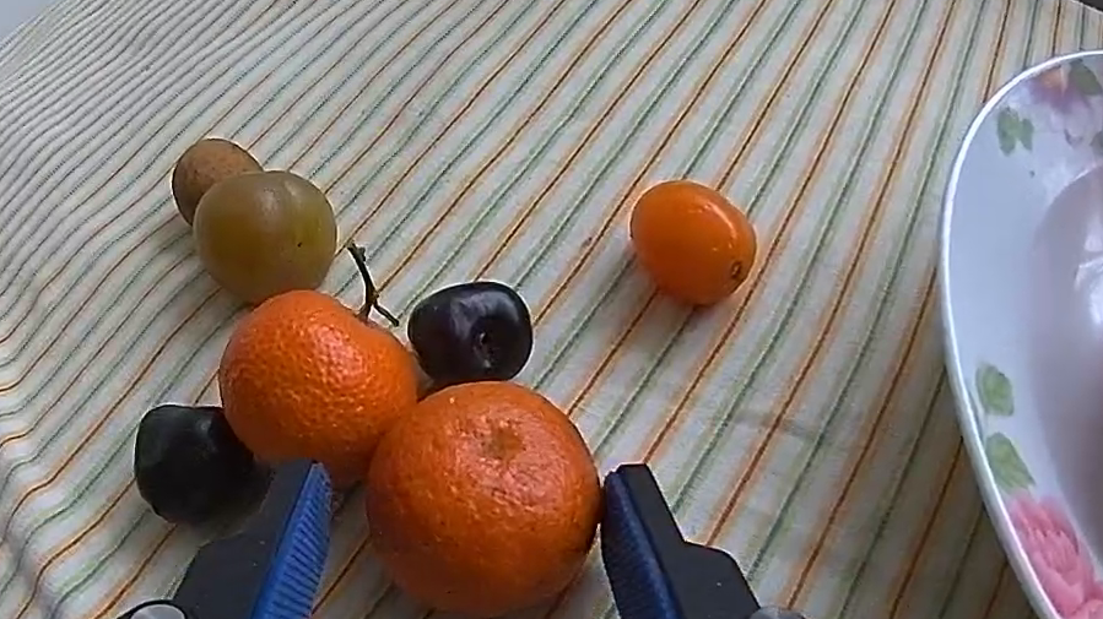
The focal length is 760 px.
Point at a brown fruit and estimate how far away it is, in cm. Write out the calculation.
Pixel: (206, 169)
Edge pixels: (174, 197), (241, 145)
Size in pixels = sqrt((241 - 174)^2 + (197 - 145)^2) = 85 px
Real size: about 2.3 cm
Depth = focal length * real size / size in pixels = 760 * 2.3 / 85 = 20.6 cm
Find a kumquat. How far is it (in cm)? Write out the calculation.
Pixel: (693, 240)
Edge pixels: (643, 193), (738, 289)
Size in pixels = sqrt((738 - 643)^2 + (289 - 193)^2) = 135 px
Real size: about 2.8 cm
Depth = focal length * real size / size in pixels = 760 * 2.8 / 135 = 15.8 cm
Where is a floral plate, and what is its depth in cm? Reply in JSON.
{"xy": [1012, 299], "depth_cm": 11.8}
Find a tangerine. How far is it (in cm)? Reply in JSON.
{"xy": [486, 494], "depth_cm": 10.7}
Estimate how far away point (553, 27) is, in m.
0.221
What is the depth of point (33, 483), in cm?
15.7
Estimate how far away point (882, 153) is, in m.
0.170
